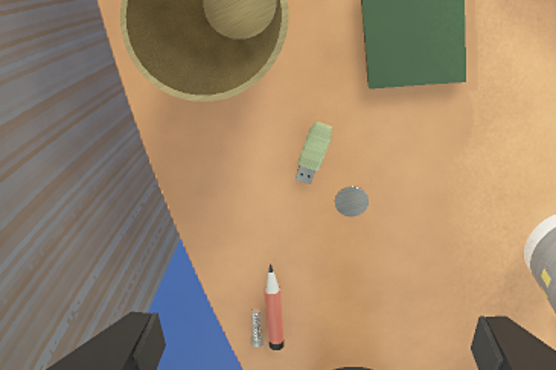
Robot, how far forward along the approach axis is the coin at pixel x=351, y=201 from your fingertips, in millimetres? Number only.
211
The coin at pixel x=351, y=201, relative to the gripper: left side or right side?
right
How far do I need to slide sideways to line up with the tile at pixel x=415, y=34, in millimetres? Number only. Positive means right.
60
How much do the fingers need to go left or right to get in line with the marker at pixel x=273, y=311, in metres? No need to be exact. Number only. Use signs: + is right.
-0.04
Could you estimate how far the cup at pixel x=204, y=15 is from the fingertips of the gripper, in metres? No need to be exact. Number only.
0.23
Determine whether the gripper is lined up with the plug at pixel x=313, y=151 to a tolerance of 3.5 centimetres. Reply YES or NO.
YES
